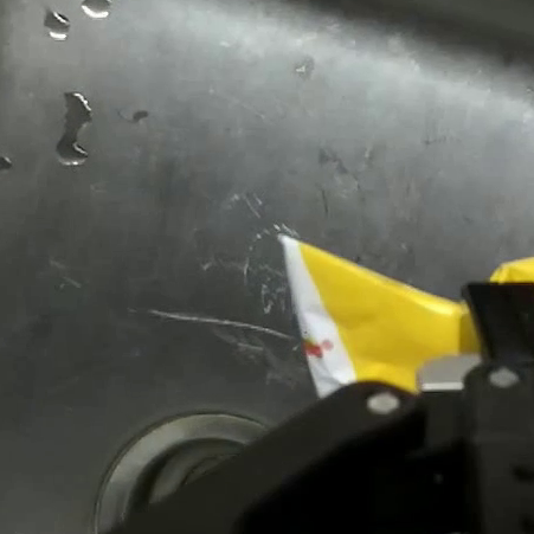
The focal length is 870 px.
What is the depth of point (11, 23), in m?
0.383
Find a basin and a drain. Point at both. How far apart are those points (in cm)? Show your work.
Basin: pixel (62, 59), depth ≈ 38.3 cm
Drain: pixel (182, 448), depth ≈ 38.9 cm
Difference in the image plane ≈ 18.0 cm
Depth difference = 38.9 − 38.3 = 0.6 cm
Total distance = √(difference in the image plane² + depth difference²) = √(18.0² + 0.6²) = 18.0 cm
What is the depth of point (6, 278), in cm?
39.1
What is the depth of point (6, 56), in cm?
38.5
